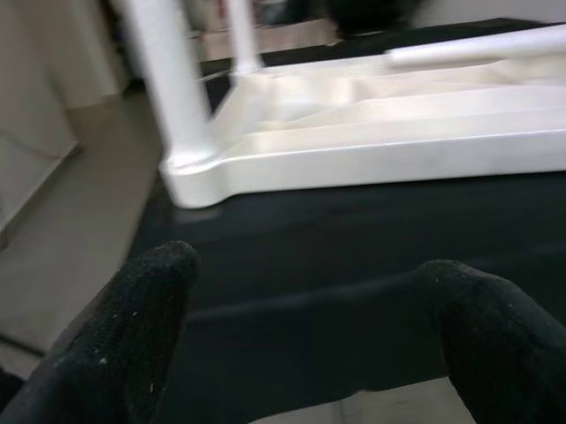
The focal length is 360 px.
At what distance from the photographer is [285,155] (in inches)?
12.35

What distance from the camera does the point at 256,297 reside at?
233 millimetres

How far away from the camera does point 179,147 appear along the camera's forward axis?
0.992 feet

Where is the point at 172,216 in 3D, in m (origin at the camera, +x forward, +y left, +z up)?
(0.310, 0.098, -0.005)

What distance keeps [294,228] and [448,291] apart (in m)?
0.199

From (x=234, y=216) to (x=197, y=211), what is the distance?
1.42 inches

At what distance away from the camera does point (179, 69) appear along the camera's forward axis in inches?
10.30

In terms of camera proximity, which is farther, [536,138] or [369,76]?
[369,76]

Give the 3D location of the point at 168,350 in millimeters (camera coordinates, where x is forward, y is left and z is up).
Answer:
(79, 26, -30)

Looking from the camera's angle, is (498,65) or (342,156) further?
(498,65)

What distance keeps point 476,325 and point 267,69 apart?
59.3 cm

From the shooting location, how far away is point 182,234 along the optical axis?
287 mm

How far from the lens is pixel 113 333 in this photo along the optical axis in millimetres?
62

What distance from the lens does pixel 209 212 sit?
30.9 cm

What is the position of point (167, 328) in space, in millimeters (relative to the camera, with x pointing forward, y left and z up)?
(79, 26, -25)

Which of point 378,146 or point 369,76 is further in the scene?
point 369,76

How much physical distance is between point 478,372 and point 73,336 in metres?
0.076

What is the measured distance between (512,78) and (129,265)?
1.803 ft

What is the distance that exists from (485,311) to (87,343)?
7.3 centimetres

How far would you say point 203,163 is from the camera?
0.994 ft

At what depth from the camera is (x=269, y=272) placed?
248 mm
